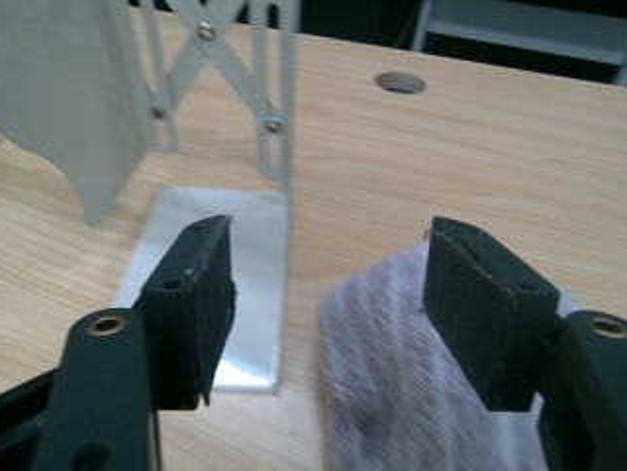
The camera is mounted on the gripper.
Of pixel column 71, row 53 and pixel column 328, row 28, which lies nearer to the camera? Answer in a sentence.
Pixel column 71, row 53 is nearer the lens.

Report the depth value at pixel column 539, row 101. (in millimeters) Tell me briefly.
Around 408 millimeters.

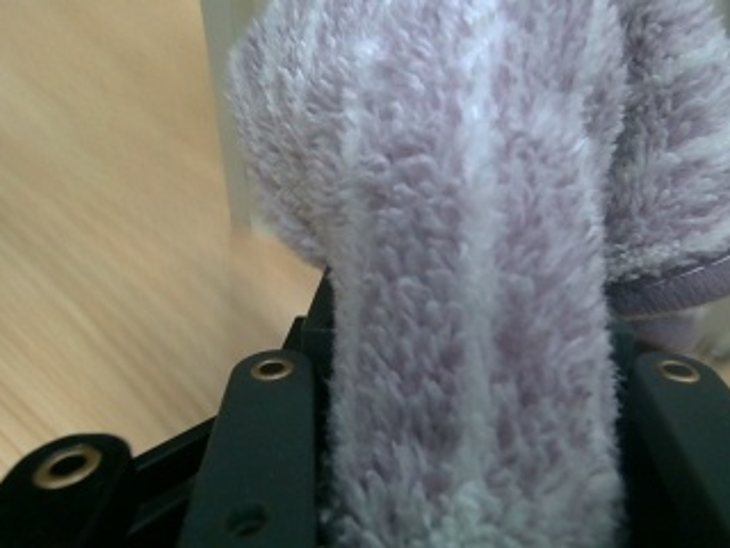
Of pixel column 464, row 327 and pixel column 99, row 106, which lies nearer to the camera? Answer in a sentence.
Pixel column 464, row 327 is nearer the lens.

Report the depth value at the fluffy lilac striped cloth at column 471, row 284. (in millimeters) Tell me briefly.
Around 62 millimeters.

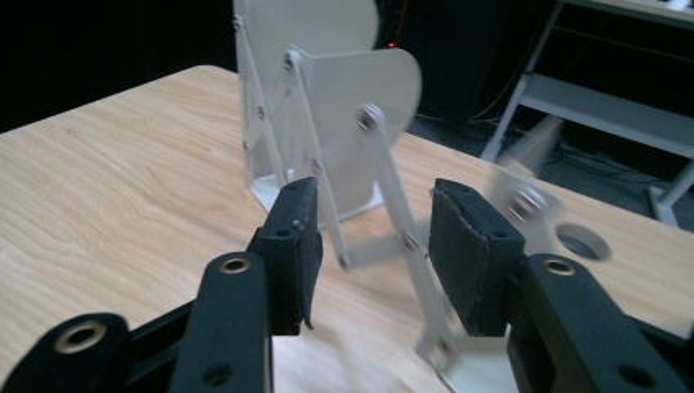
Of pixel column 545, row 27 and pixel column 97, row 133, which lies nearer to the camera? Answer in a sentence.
Pixel column 97, row 133 is nearer the lens.

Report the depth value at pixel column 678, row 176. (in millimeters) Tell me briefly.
Around 1449 millimeters.

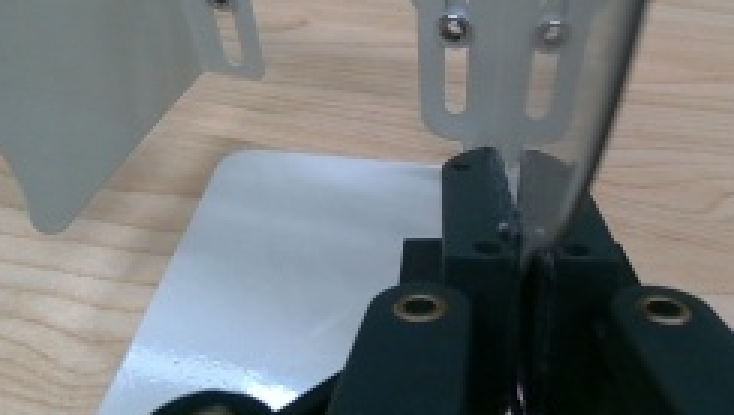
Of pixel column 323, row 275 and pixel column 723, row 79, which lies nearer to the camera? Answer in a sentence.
Pixel column 323, row 275 is nearer the lens.

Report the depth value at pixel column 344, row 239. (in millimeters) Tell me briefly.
Around 192 millimeters.

